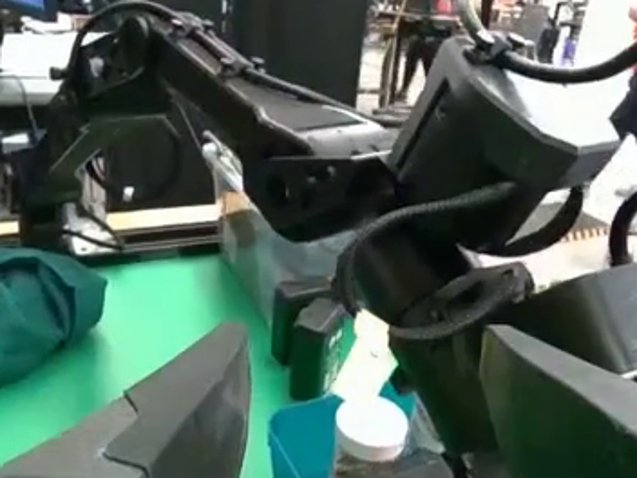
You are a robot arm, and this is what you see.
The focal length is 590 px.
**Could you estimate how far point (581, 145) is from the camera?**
0.211 m

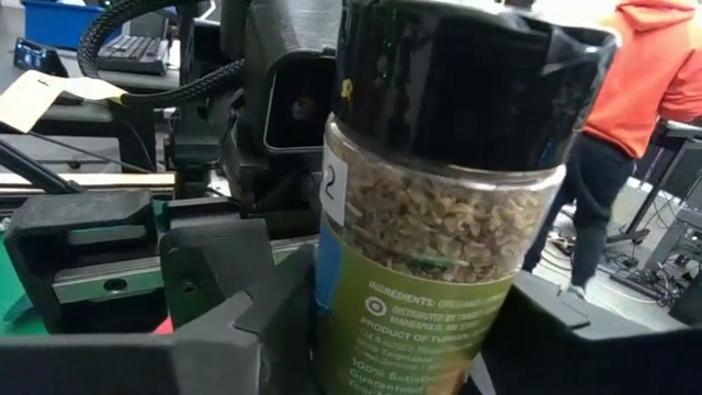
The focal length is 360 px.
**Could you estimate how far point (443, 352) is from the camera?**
0.072 m

